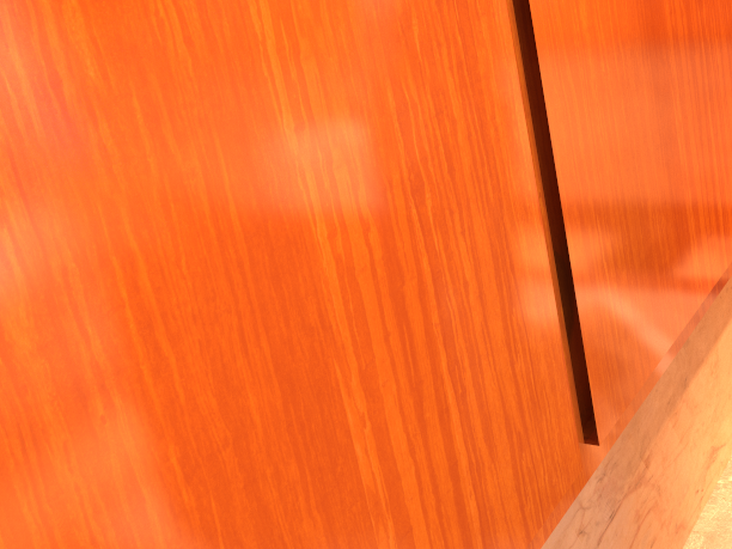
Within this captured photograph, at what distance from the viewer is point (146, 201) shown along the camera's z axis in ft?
2.31

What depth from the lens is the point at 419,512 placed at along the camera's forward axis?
988 mm

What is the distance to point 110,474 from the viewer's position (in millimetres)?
699

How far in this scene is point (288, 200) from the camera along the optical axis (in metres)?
0.81

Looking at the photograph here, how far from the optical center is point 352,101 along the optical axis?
2.85 ft

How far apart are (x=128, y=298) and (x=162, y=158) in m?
0.09

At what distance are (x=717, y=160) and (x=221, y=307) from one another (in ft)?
3.56

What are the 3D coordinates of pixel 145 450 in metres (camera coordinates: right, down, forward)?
(-0.14, 0.11, 0.72)

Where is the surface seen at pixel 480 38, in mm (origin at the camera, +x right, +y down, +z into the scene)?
(112, -232, 1023)

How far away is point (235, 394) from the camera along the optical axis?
2.57ft

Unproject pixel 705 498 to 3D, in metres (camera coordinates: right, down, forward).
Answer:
(0.56, 0.37, 1.74)

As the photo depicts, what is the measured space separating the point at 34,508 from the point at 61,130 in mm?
222

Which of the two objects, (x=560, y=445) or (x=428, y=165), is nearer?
(x=428, y=165)

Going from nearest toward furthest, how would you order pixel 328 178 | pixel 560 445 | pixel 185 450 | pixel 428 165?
1. pixel 185 450
2. pixel 328 178
3. pixel 428 165
4. pixel 560 445

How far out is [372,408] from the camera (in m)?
0.92

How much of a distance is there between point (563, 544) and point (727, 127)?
0.73m

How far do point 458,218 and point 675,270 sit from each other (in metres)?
0.59

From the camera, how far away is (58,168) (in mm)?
648

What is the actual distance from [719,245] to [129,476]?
1.18 metres

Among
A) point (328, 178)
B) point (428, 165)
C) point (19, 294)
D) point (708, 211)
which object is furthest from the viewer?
point (708, 211)

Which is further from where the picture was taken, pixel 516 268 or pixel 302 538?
pixel 516 268

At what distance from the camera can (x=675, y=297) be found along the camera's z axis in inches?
58.6

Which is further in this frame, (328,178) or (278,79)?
(328,178)
